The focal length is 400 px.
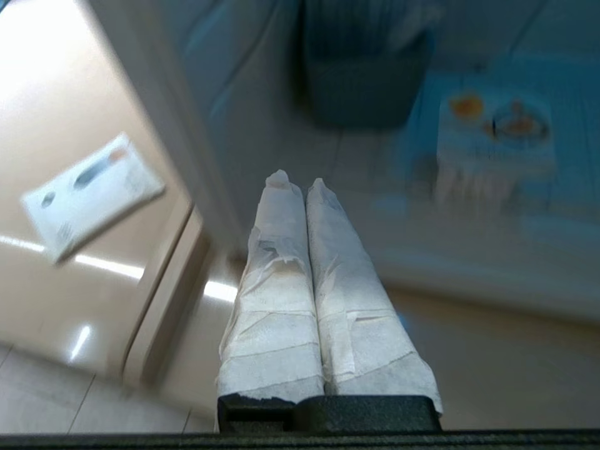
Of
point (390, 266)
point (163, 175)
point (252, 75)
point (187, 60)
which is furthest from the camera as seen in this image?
point (163, 175)

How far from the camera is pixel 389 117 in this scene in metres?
0.32

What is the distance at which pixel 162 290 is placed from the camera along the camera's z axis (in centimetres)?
32.3

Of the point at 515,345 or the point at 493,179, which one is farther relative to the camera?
the point at 515,345

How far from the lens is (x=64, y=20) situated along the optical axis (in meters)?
0.60

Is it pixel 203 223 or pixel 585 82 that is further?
pixel 585 82

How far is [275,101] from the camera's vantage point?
0.964 feet

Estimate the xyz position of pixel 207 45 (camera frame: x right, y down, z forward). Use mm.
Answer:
(-45, -87, 194)

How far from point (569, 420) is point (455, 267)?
4.91 inches

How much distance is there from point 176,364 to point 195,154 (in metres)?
0.18

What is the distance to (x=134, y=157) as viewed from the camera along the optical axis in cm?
42.8

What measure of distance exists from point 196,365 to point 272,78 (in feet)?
0.74

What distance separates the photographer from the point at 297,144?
13.60 inches

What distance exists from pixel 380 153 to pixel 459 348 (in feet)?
0.53

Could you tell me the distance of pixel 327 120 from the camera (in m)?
0.33

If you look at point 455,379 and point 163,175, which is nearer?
point 455,379

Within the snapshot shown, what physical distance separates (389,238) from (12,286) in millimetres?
348

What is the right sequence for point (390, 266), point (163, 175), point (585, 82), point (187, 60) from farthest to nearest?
point (163, 175) > point (585, 82) > point (390, 266) > point (187, 60)

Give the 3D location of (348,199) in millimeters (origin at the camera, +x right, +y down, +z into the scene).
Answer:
(36, -19, 319)

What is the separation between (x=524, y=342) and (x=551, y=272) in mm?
62

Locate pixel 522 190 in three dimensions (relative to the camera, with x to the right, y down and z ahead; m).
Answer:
(0.161, -0.025, 0.309)

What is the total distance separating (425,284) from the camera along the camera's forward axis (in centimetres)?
30.0

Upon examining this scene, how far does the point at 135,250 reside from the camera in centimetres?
37.4
